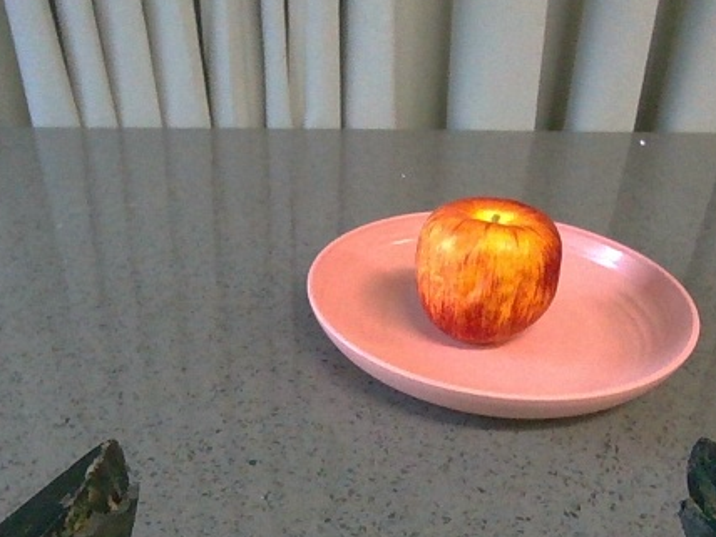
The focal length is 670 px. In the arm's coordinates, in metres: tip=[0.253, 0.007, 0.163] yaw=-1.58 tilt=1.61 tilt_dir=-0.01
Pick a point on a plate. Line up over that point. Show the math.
Plate: pixel (621, 335)
Going straight down, the gripper lands: below the image
Error right in the image ≈ 0.138 m
Error up in the image ≈ 0.213 m
Image right, in the arm's axes = (cos(yaw), sin(yaw)) = (cos(-1.58), sin(-1.58)) = (-0.009, -1.000)
Image up, in the arm's axes = (-sin(yaw), cos(yaw)) = (1.000, -0.009)
Move = error right · image right + error up · image up = 0.138 · (-0.009, -1.000) + 0.213 · (1.000, -0.009) = (0.212, -0.140) m
Goal = tip + move = (0.253, 0.007) + (0.212, -0.140) = (0.465, -0.133) m
Distance to move = √(0.212² + (-0.140)²) = 0.254 m
Lined up before moving (within 0.02 m)? 0.254 ≥ 0.02, so no
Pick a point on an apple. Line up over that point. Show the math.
Apple: pixel (490, 270)
Going straight down, the gripper lands: below the image
Error right in the image ≈ 0.060 m
Error up in the image ≈ 0.190 m
Image right, in the arm's axes = (cos(yaw), sin(yaw)) = (cos(-1.58), sin(-1.58)) = (-0.009, -1.000)
Image up, in the arm's axes = (-sin(yaw), cos(yaw)) = (1.000, -0.009)
Move = error right · image right + error up · image up = 0.060 · (-0.009, -1.000) + 0.190 · (1.000, -0.009) = (0.189, -0.062) m
Goal = tip + move = (0.253, 0.007) + (0.189, -0.062) = (0.442, -0.055) m
Distance to move = √(0.189² + (-0.062)²) = 0.199 m
Lined up before moving (within 0.02 m)? 0.199 ≥ 0.02, so no
